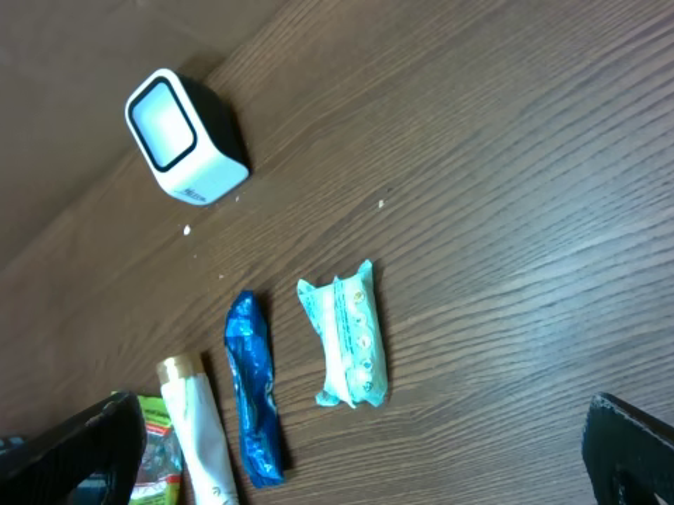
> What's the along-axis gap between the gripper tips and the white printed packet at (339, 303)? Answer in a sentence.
The axial distance from the jaws to the white printed packet at (339, 303) is 258 mm.
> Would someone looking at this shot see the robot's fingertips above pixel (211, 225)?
No.
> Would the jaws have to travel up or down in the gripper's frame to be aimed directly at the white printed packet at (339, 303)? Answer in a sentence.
For pointing at the white printed packet at (339, 303), the required vertical shift in the end effector's frame is down.
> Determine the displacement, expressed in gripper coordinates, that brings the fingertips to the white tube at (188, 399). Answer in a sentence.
Measured from the fingertips in the gripper's own frame, the white tube at (188, 399) lies 182 mm to the left, 266 mm down and 293 mm forward.
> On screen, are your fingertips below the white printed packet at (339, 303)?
Yes.
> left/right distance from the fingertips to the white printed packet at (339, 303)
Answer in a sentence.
The left/right displacement of the white printed packet at (339, 303) relative to the tool tip is 20 mm to the left.
